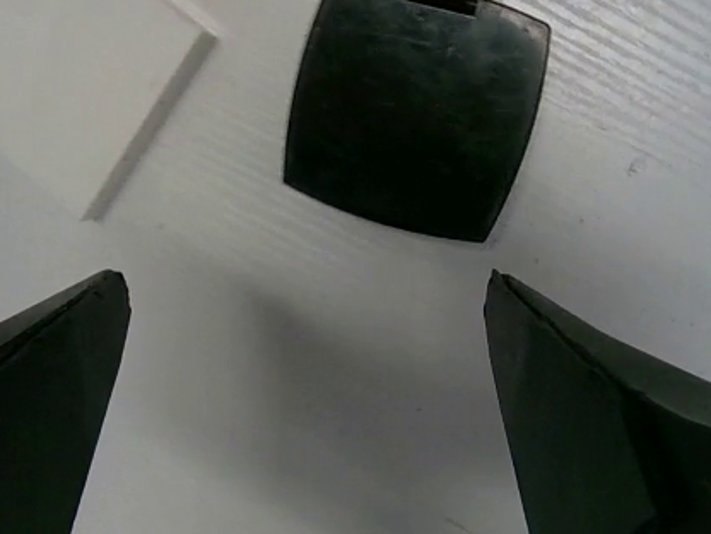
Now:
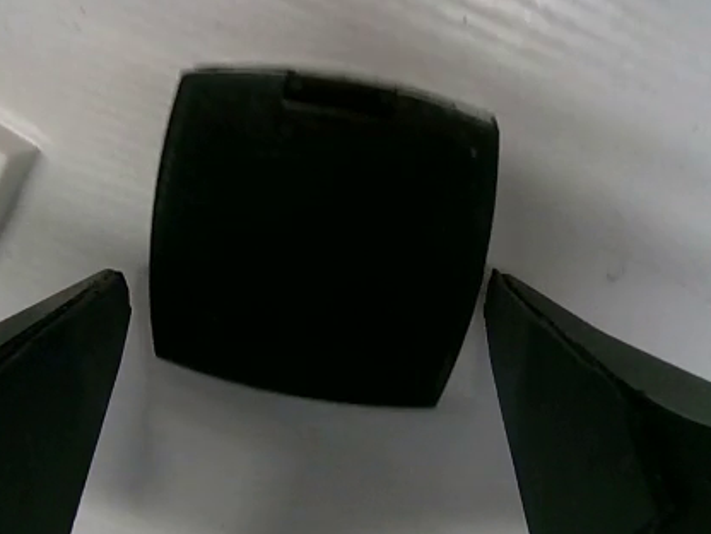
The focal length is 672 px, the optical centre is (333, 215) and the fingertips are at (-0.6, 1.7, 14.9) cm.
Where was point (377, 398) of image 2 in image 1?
[440, 230]
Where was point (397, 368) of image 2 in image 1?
[457, 207]
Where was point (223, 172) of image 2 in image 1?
[351, 45]
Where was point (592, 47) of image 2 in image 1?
out of view
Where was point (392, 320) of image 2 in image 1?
[457, 168]
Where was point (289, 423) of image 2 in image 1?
[377, 241]
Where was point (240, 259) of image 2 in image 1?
[354, 112]
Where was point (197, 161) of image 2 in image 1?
[334, 36]
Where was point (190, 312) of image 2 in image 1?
[313, 151]
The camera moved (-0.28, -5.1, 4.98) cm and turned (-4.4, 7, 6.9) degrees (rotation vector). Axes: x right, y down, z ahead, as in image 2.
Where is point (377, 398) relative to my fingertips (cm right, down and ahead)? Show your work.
In image 1: (440, 230)
Lens distortion: small
With the camera's turn undone = (440, 230) rotated by (4.4, -7, -6.9) degrees = (355, 171)
Disparity in y = 171 - 398 = -227 px
Pixels from centre = 171 - 215 = -44 px
Depth = (focal length * move down - pixels from centre * move ahead) / disparity = (672 * (-5.1) - (-44) * 4.98) / (-227) = (-3427.2 - (-219.12)) / (-227) = -3208.08 / (-227) = 14.1 cm
Right of the camera = (x - centre x) * depth / focal length = (377 - 333) * 14.1 / 672 = 0.9 cm
Down from the camera = (y - centre y) * depth / focal length = (398 - 215) * 14.1 / 672 = 3.8 cm
Offset = (right, down, depth) - fingertips = (0.9, 3.8, 14.1) - (-0.6, 1.7, 14.9) = (1.5, 2.1, -0.8) cm
Would the fingertips close on that exact spot? yes
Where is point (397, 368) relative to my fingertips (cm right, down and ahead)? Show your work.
In image 1: (457, 207)
Lens distortion: small
With the camera's turn undone = (457, 207) rotated by (4.4, -7, -6.9) degrees = (369, 146)
Disparity in y = 146 - 368 = -222 px
Pixels from centre = 146 - 215 = -69 px
Depth = (focal length * move down - pixels from centre * move ahead) / disparity = (672 * (-5.1) - (-69) * 4.98) / (-222) = (-3427.2 - (-343.62)) / (-222) = -3083.58 / (-222) = 13.9 cm
Right of the camera = (x - centre x) * depth / focal length = (397 - 333) * 13.9 / 672 = 1.3 cm
Down from the camera = (y - centre y) * depth / focal length = (368 - 215) * 13.9 / 672 = 3.2 cm
Offset = (right, down, depth) - fingertips = (1.3, 3.2, 13.9) - (-0.6, 1.7, 14.9) = (1.9, 1.5, -1.0) cm
Would the fingertips close on that exact spot? yes
